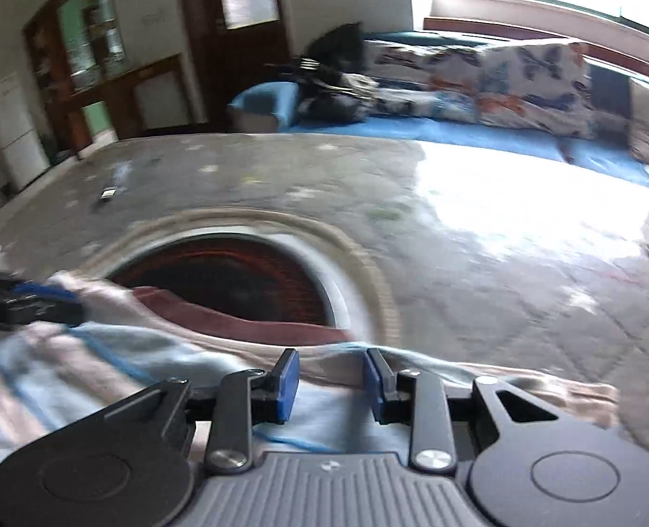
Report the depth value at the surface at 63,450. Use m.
Roughly 0.047 m.
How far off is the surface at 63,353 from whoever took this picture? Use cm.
Looks like 18.6 cm.
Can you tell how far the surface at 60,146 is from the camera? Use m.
That's 3.397 m.
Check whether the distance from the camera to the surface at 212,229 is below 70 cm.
yes
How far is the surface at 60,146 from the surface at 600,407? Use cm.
It comes to 511.1 cm.
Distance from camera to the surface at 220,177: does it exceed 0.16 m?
yes
